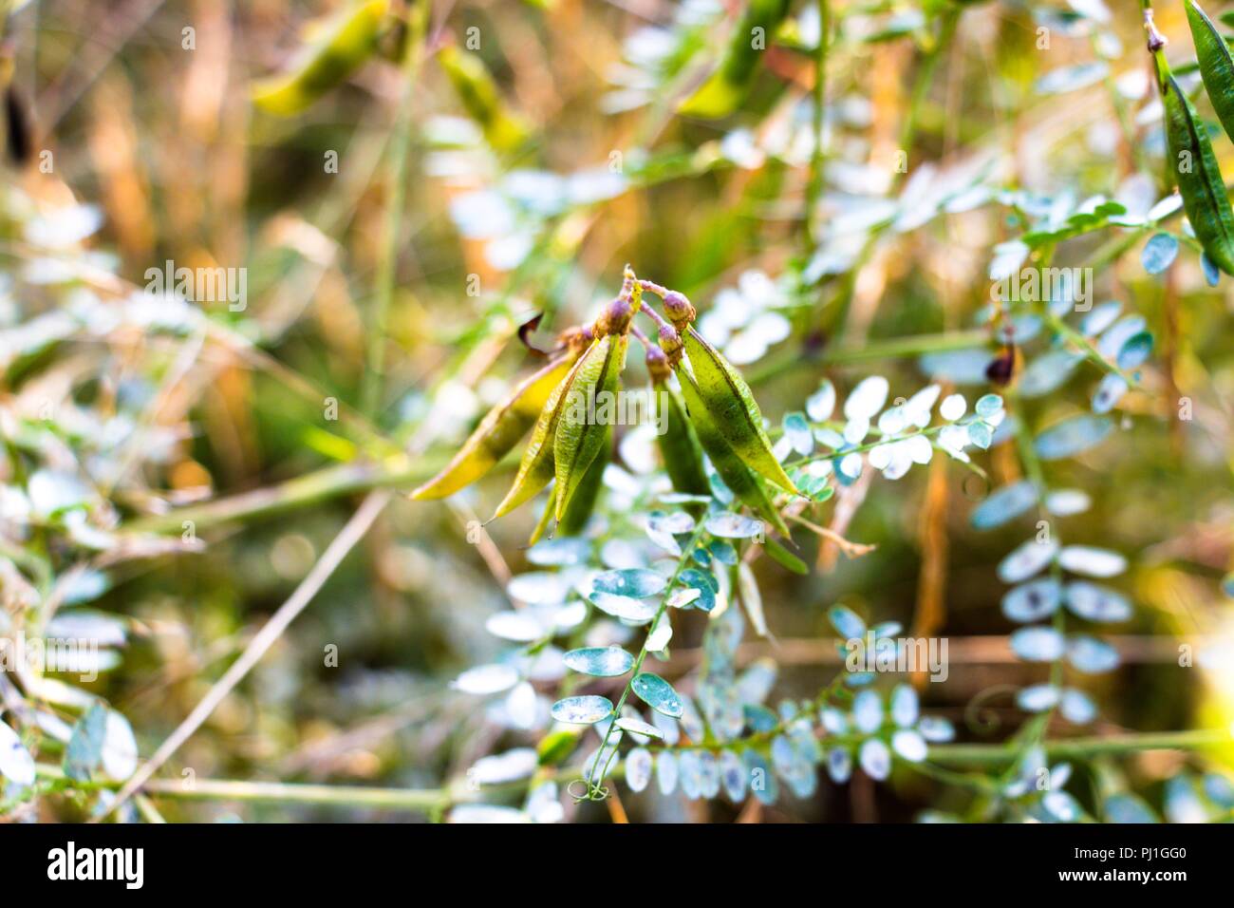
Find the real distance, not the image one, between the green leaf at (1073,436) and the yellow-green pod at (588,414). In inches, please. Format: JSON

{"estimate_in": 3.8}

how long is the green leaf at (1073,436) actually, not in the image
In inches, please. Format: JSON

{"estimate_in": 0.6}

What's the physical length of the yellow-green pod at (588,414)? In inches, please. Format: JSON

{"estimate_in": 1.0}

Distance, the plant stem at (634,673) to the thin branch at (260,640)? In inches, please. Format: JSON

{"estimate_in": 3.7}

